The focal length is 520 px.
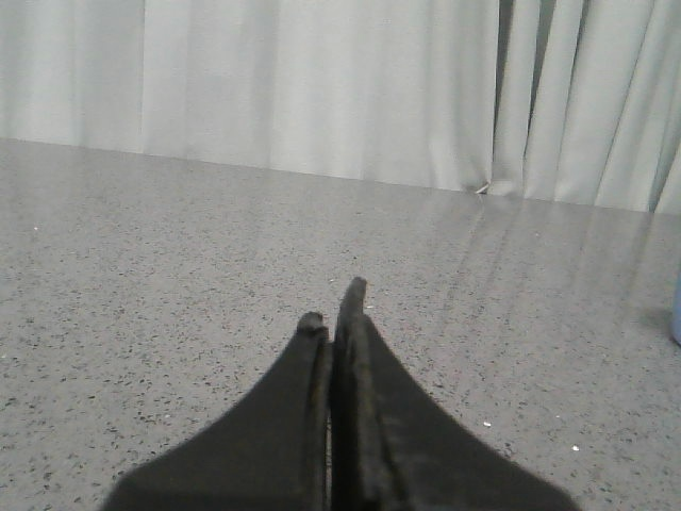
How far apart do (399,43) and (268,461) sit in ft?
2.420

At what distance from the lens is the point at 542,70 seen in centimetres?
76.7

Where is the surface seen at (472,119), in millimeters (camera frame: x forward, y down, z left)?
(774, -166, -194)

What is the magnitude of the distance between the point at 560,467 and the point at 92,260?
0.344 m

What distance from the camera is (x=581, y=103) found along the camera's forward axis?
2.586 feet

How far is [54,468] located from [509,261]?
429mm

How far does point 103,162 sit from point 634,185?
804 mm

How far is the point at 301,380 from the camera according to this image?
0.289 feet

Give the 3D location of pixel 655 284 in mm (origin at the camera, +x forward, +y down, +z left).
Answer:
(514, 52, -307)

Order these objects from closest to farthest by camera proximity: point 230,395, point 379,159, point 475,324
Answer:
point 230,395, point 475,324, point 379,159

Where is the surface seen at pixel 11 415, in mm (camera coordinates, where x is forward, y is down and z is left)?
(235, 82, 148)

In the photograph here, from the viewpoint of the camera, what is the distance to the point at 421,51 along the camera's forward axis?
73.9 centimetres

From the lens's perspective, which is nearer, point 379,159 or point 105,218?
point 105,218

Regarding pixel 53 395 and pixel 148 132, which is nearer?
pixel 53 395

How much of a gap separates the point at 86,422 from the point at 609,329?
0.360 meters

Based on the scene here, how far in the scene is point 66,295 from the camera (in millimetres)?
345

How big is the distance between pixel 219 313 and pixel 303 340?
0.254 metres

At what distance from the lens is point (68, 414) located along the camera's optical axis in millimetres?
241

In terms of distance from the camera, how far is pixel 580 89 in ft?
2.572

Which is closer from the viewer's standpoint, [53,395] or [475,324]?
[53,395]

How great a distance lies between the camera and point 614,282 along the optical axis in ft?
1.661

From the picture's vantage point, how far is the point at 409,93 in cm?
75.9

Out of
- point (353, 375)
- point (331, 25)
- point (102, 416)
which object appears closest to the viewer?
point (353, 375)
